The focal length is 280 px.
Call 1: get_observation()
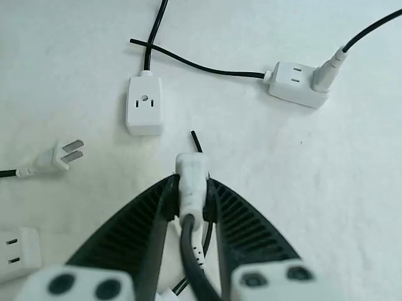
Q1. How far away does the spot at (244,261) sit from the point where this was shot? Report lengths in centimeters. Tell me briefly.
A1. 8.3 cm, roughly.

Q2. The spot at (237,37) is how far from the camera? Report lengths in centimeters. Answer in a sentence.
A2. It's roughly 28.4 cm from the lens.

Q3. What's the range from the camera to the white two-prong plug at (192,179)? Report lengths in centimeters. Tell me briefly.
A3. 13.0 cm from the camera.

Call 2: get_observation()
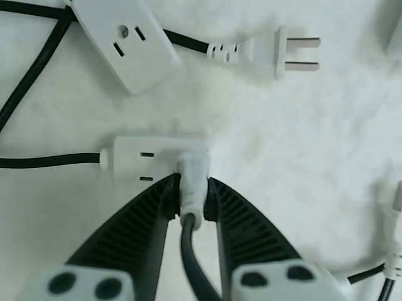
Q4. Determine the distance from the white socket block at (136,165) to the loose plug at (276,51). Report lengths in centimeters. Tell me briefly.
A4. Around 9.2 cm.

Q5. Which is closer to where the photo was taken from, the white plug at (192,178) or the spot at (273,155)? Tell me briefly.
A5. the white plug at (192,178)

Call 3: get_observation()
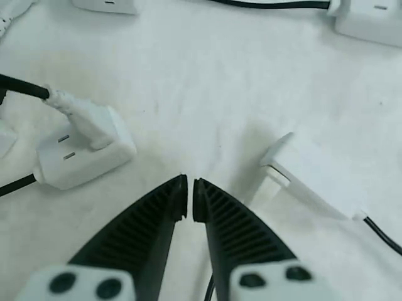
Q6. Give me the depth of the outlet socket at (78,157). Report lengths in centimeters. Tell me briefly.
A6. 15.6 cm.

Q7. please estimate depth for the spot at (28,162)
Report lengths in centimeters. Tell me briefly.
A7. 17.4 cm from the camera.

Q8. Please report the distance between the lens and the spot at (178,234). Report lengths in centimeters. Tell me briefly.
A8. 16.1 cm or so.

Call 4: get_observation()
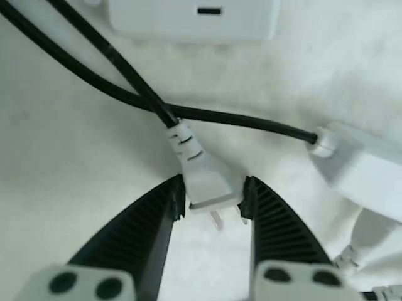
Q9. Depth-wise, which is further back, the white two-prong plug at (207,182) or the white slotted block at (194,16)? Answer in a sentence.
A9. The farther one is the white two-prong plug.

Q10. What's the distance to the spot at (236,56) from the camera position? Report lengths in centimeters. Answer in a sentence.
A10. I'd estimate 10.3 cm.

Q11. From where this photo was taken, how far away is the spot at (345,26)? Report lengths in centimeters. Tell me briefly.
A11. Roughly 10.0 cm from the viewpoint.

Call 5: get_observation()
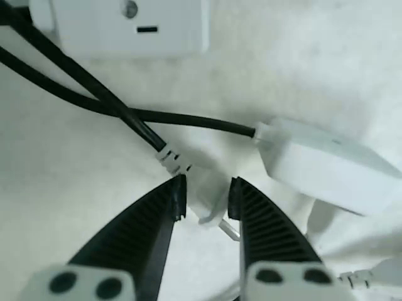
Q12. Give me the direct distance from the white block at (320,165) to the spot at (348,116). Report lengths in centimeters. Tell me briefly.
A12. 3.8 cm

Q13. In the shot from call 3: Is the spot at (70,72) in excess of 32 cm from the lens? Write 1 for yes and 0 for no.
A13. 0

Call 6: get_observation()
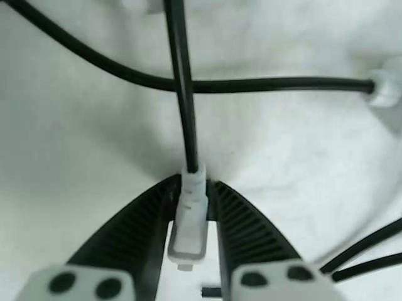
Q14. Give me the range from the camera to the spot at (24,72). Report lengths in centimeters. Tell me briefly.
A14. About 10.0 cm from the camera.

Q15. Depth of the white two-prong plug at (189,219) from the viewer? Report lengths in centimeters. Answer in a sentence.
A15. The white two-prong plug at (189,219) sits about 11.1 cm away.

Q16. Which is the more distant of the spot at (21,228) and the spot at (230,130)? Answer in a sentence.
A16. That's the spot at (21,228).

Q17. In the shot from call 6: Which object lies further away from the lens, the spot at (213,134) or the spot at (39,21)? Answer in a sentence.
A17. The spot at (213,134) is the more distant one.

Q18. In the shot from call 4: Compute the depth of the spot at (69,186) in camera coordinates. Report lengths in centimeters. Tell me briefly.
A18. 11.9 cm, roughly.

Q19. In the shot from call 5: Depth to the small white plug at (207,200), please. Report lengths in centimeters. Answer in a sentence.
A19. That's 11.8 cm.

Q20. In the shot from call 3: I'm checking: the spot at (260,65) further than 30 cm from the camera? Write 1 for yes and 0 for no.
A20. 0

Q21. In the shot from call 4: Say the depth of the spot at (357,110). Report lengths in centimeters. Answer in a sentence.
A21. That's 11.2 cm.

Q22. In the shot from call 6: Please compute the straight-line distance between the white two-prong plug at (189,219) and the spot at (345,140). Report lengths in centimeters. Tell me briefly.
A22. Roughly 6.8 cm in a straight line.

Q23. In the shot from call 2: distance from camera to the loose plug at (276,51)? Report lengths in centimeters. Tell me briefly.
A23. About 13.6 cm from the camera.

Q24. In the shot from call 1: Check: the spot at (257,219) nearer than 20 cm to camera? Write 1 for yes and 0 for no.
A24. 1

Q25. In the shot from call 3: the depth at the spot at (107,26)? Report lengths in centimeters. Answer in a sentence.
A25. The camera is 19.0 cm from the spot at (107,26).

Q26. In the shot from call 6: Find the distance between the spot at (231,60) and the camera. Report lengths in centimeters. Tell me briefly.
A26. 9.6 cm or so.

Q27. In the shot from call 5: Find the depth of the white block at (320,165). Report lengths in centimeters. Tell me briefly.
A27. About 10.1 cm from the camera.

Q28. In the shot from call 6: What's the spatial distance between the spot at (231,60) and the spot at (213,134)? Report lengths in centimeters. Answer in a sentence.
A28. They're about 2.9 cm apart.

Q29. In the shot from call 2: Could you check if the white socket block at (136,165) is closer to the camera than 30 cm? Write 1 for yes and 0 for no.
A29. 1

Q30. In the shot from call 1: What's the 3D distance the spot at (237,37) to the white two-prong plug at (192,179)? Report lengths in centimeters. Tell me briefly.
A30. roughly 20.2 cm

